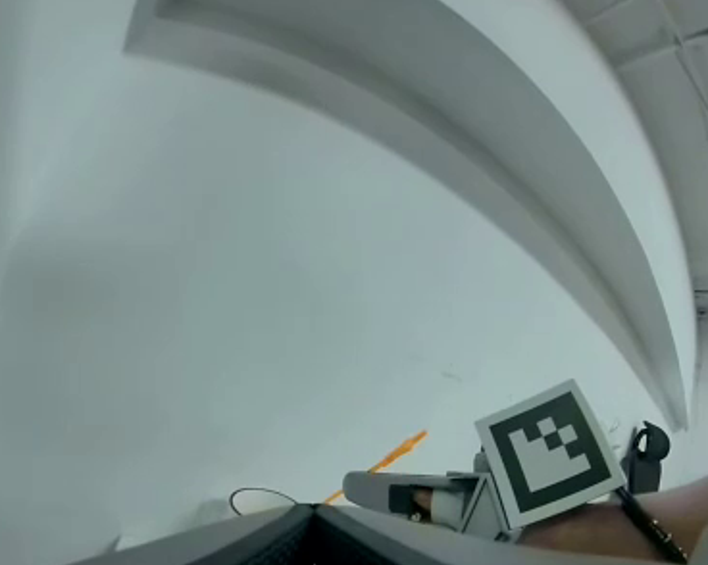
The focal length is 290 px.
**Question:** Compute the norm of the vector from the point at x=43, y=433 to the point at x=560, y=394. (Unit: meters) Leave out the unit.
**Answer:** 0.437

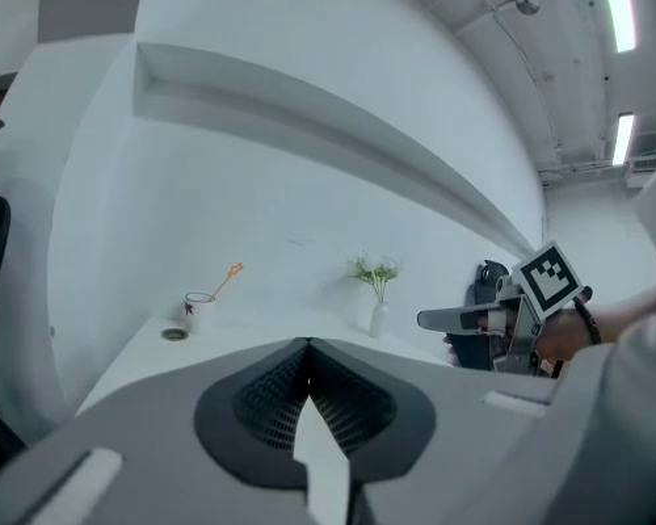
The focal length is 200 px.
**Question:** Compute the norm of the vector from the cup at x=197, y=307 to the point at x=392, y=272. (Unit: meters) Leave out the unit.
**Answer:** 0.569

